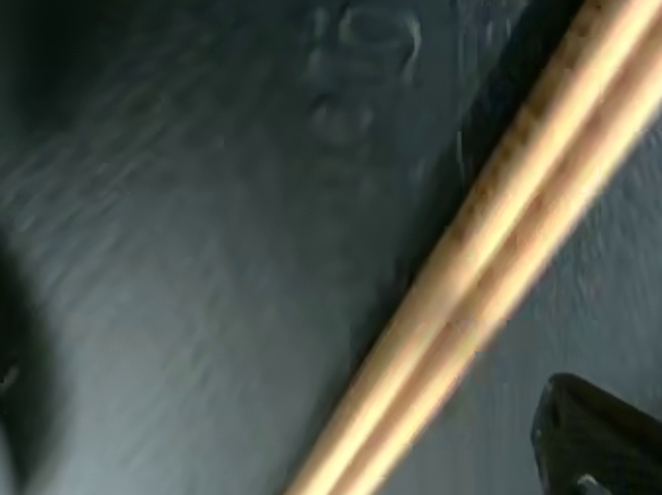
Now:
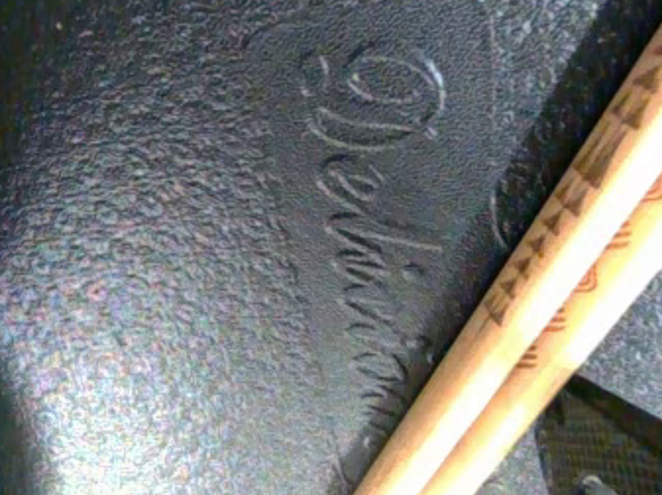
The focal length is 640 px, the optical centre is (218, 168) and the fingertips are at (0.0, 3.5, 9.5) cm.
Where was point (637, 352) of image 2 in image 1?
[581, 279]
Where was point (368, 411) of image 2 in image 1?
[350, 331]
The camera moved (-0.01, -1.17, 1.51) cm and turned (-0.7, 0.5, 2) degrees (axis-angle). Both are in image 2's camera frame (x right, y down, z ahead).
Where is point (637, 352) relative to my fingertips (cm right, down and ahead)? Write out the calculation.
Same point in image 1: (581, 279)
Lens distortion: small
Without the rotation = (581, 279) rotated by (0.7, -0.5, -2) degrees = (576, 258)
Parallax in y = 258 - 352 = -94 px
Pixels from centre = 258 - 168 = 90 px
Depth = (focal length * move down - pixels from centre * move ahead) / parallax = (640 * (-1.17) - 90 * 1.51) / (-94) = (-748.8 - 135.9) / (-94) = -884.7 / (-94) = 9.4 cm
Right of the camera = (x - centre x) * depth / focal length = (637 - 218) * 9.4 / 640 = 6.2 cm
Down from the camera = (y - centre y) * depth / focal length = (352 - 168) * 9.4 / 640 = 2.7 cm
Offset = (right, down, depth) - fingertips = (6.2, 2.7, 9.4) - (0.0, 3.5, 9.5) = (6.2, -0.8, -0.1) cm
Between the fingers? no
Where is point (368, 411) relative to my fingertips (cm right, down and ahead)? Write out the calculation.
Same point in image 1: (350, 331)
Lens distortion: small
Without the rotation = (350, 331) rotated by (0.7, -0.5, -2) degrees = (349, 318)
Parallax in y = 318 - 411 = -93 px
Pixels from centre = 318 - 168 = 150 px
Depth = (focal length * move down - pixels from centre * move ahead) / parallax = (640 * (-1.17) - 150 * 1.51) / (-93) = (-748.8 - 226.5) / (-93) = -975.3 / (-93) = 10.5 cm
Right of the camera = (x - centre x) * depth / focal length = (368 - 218) * 10.5 / 640 = 2.5 cm
Down from the camera = (y - centre y) * depth / focal length = (411 - 168) * 10.5 / 640 = 4.0 cm
Offset = (right, down, depth) - fingertips = (2.5, 4.0, 10.5) - (0.0, 3.5, 9.5) = (2.5, 0.5, 1.0) cm
Between the fingers? maybe
